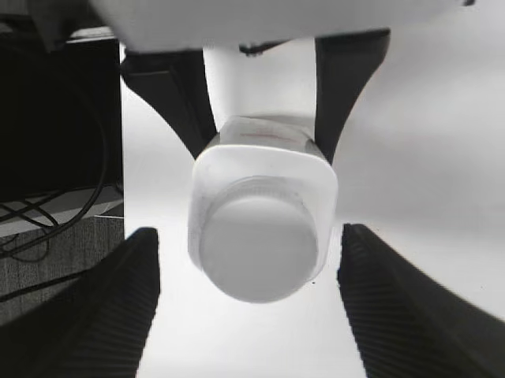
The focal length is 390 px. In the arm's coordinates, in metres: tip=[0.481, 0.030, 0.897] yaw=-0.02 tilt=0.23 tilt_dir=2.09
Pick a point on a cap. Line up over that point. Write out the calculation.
Cap: at (256, 247)
Spot straight below the gripper: (251, 252)
Offset right in the picture: about 0.002 m
Offset up in the picture: about 0.001 m
Picture right, in the arm's axes = (cos(yaw), sin(yaw)) = (cos(-0.02), sin(-0.02)) = (1.000, -0.020)
Picture up, in the arm's axes = (-sin(yaw), cos(yaw)) = (0.020, 1.000)
Move = offset right * picture right + offset up * picture up = 0.002 * (1.000, -0.020) + 0.001 * (0.020, 1.000) = (0.002, 0.001) m
Target = tip + move = (0.481, 0.030) + (0.002, 0.001) = (0.483, 0.031) m
Distance to move = sqrt(0.002^2 + 0.001^2) = 0.002 m
Lined up already (within 0.02 m)? 0.002 < 0.02, so yes
